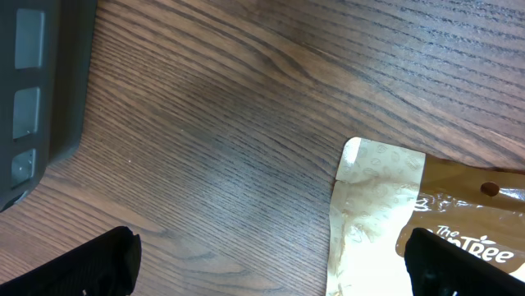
In the left-right direction, how far is the beige snack pouch from the fingers in inches? Tell me briefly.
Close to 3.3 inches to the right.

How far forward of the tool tip is the beige snack pouch, along the tool axis in inches? Tell me briefly.
Looks like 2.4 inches.

